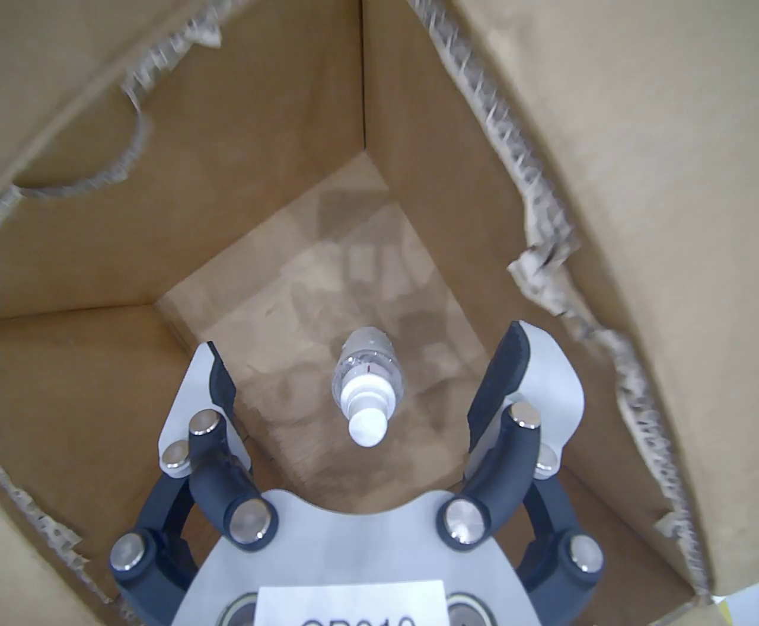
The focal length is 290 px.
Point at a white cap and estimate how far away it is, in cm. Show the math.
Position in the image: (367, 398)
Opposite edges: (367, 373), (367, 446)
Apparent span = 446 − 373 = 73 px
True span ≈ 3.0 cm
Depth = focal length × true span / apparent span = 290 × 3.0 / 73 = 11.9 cm
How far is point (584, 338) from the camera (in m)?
0.104
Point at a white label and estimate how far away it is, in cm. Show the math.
Position in the image: (394, 603)
Opposite edges: (257, 603), (446, 603)
Apparent span = 446 − 257 = 189 px
True span ≈ 3.1 cm
Depth = focal length × true span / apparent span = 290 × 3.1 / 189 = 4.8 cm
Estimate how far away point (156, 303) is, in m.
0.235
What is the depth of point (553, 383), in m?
0.079
